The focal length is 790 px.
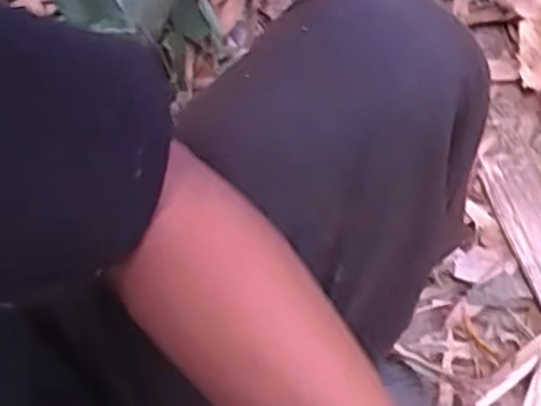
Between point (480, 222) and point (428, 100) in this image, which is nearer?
point (428, 100)

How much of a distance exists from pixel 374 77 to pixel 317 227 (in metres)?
0.08

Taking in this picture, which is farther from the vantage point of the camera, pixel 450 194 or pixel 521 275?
pixel 521 275

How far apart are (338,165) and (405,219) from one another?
0.158 ft

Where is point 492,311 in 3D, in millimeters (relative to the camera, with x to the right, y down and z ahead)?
(226, 110, 802)

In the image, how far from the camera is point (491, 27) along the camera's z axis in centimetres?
93.0

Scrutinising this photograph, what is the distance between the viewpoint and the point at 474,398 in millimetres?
689

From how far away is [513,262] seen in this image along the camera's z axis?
819 mm

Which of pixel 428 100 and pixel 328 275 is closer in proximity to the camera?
pixel 428 100

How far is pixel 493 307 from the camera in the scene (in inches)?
31.53

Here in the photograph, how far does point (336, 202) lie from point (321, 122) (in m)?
0.04

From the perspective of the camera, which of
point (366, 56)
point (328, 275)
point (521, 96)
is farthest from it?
point (521, 96)

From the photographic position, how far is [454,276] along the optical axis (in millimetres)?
808

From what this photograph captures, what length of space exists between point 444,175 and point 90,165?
0.19m

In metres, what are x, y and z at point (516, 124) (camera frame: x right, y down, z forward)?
(0.280, -0.090, 0.891)

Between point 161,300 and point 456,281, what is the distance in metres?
0.53

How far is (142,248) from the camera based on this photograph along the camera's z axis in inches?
12.96

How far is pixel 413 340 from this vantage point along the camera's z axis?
0.76 m

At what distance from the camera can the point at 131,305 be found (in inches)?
13.71

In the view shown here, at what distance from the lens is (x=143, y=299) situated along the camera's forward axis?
0.34 metres

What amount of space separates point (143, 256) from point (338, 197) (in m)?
0.11

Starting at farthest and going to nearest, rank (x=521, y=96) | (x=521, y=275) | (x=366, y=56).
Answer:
(x=521, y=96), (x=521, y=275), (x=366, y=56)

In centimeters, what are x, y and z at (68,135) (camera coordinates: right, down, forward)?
(-7.3, -2.4, 28.8)
